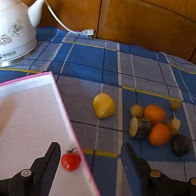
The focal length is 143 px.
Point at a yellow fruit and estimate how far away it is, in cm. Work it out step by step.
Location: (104, 106)
Edge pixels: (98, 93), (108, 117)
Apparent size = sqrt((108 - 98)^2 + (117 - 93)^2) = 26 px
Physical size ≈ 4.7 cm
Distance from the camera = focal length * physical size / apparent size = 143 * 4.7 / 26 = 25.9 cm
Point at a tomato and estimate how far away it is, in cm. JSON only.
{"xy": [70, 161], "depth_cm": 17.6}
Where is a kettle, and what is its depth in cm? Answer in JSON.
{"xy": [7, 31], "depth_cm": 25.5}
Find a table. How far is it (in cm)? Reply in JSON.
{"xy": [137, 57], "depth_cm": 39.7}
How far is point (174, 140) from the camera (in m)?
0.22
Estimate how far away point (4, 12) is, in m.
0.23
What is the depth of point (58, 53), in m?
0.36
